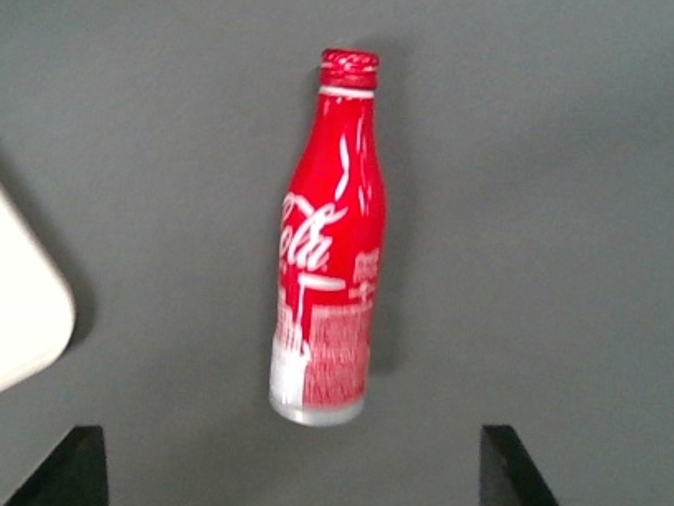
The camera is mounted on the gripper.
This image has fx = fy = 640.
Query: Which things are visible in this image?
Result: A red Coca-Cola bottle, part of a white object, two dark gripper fingers and a grey surface are visible.
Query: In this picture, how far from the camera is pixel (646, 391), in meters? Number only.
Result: 0.386
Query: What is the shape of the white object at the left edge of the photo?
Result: The visible part of it is flat-looking with straight sides and a rounded corner.
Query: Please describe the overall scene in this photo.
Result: A red bottle with white lettering and a red cap lies on a plain grey surface near the middle of the view. Part of a white object with a rounded corner enters from the left. Two dark gripper fingers are visible along the bottom edge.
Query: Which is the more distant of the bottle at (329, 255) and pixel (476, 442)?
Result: pixel (476, 442)
